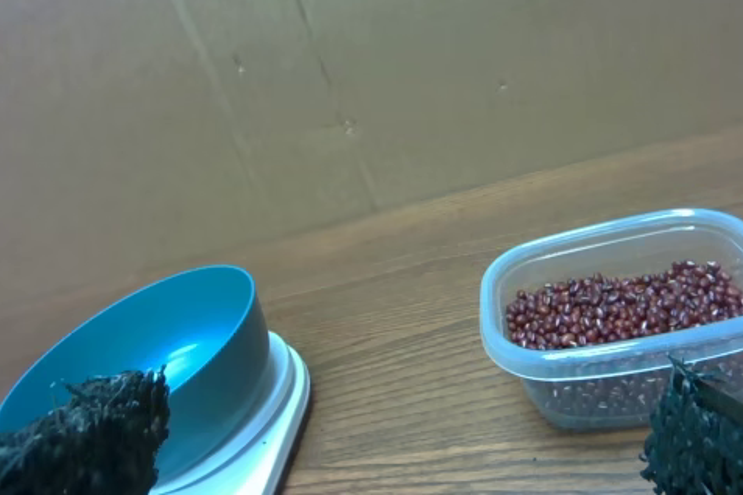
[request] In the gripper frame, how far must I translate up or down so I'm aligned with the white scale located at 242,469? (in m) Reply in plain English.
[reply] Should be 0.203 metres down.
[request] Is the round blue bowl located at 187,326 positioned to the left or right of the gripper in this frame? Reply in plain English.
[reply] Going by the photo, left.
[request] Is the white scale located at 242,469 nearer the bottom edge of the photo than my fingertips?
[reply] Yes.
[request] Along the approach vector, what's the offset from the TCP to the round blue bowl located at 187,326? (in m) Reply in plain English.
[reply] 0.257 metres from the fingertips.
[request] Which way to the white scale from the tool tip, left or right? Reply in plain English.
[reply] I'd say left.
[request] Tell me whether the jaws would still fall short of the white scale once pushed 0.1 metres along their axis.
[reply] Yes.
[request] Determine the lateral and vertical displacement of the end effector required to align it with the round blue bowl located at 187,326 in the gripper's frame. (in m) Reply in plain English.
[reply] Move 0.186 metres left and 0.180 metres down.
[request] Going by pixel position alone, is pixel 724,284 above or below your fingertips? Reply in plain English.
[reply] In the 2D image, pixel 724,284 is above the fingertips.
